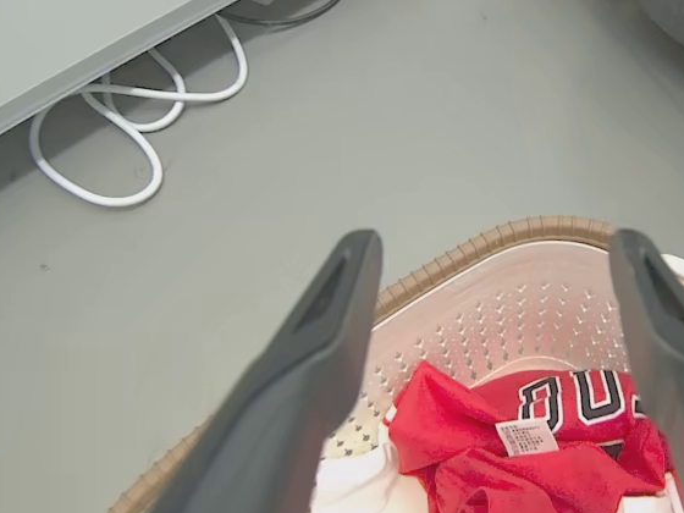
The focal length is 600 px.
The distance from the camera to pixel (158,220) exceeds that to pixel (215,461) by 0.459 meters.
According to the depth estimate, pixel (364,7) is 0.606 meters from the camera.
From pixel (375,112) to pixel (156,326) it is 0.241 meters.
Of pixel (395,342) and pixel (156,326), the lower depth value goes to pixel (395,342).
